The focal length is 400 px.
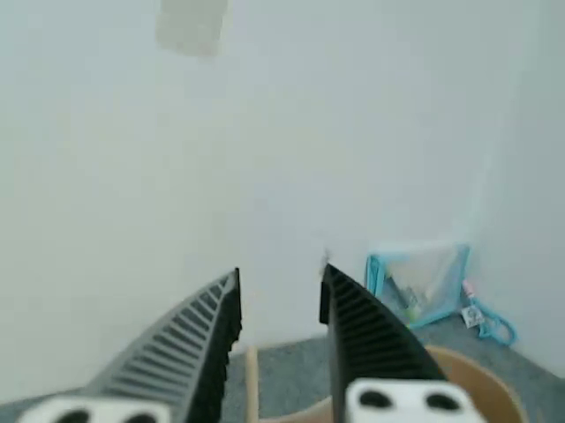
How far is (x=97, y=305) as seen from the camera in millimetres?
375

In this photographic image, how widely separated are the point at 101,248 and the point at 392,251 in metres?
0.357

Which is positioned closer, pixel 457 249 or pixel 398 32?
pixel 398 32

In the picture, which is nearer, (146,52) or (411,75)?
(146,52)

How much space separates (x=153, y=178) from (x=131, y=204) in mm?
31

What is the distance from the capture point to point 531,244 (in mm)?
500

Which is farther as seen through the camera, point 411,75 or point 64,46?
point 411,75

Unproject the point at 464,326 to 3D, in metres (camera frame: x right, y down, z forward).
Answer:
(0.247, 0.154, 0.525)

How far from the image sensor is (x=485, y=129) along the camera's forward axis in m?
0.546

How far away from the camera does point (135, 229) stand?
1.217ft

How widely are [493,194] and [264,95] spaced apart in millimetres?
356

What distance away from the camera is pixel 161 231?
1.255 feet

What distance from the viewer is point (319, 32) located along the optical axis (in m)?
0.372

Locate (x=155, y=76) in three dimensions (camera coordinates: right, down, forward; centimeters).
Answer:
(-9.6, -10.6, 32.5)

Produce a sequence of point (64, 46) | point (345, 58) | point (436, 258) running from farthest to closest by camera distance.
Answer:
point (436, 258) > point (345, 58) > point (64, 46)

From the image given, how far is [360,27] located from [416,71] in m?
0.096

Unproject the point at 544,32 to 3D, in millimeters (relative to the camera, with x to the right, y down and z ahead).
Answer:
(330, -216, 490)

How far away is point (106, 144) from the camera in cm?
33.0

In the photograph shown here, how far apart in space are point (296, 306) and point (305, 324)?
0.028 metres

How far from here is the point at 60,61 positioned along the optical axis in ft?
0.935

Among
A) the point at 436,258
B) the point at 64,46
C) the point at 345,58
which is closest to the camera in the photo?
the point at 64,46

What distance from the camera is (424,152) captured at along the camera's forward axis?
506 mm

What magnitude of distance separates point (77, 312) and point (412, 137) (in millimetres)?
408
